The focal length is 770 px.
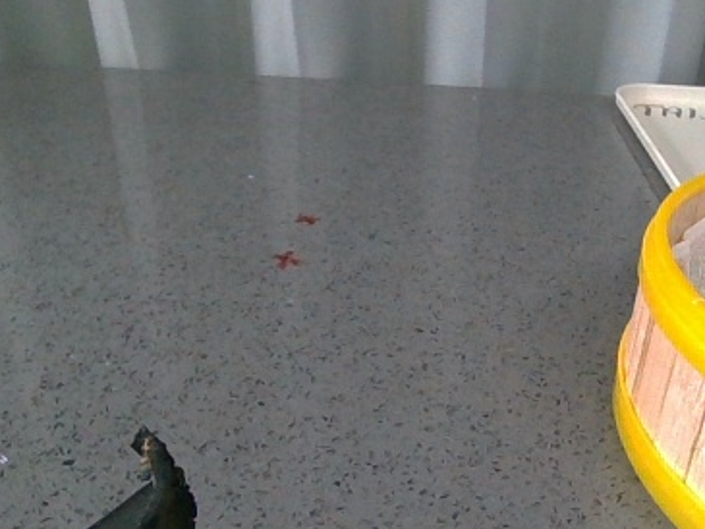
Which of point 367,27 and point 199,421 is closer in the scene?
point 199,421

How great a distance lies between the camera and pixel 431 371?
299 mm

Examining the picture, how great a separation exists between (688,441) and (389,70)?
540 mm

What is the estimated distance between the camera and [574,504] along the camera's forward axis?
0.761 ft

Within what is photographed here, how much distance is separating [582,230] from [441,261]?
0.090 metres

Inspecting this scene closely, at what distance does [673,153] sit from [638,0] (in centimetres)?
17.3

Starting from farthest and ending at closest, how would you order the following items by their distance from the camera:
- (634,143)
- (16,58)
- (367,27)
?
(16,58), (367,27), (634,143)

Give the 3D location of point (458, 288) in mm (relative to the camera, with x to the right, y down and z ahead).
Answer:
(50, 11, 361)

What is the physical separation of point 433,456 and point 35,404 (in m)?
0.145

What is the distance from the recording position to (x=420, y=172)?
500 millimetres

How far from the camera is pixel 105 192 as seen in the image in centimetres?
46.8

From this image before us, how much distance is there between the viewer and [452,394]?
28.6cm

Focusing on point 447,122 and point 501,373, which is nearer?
point 501,373

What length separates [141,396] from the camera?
29.0cm

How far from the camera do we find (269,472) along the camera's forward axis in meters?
0.251

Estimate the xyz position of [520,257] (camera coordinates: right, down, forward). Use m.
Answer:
(0.086, -0.003, 0.388)

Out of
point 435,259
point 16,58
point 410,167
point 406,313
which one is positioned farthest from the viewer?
point 16,58

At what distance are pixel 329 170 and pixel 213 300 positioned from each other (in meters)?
0.171

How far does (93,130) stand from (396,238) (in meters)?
0.273

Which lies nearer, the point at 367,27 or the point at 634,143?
the point at 634,143

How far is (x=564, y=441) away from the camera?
0.851 ft

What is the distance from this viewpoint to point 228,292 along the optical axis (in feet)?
1.181

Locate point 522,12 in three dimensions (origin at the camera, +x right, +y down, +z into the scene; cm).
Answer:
(14.5, -21.4, 66.4)
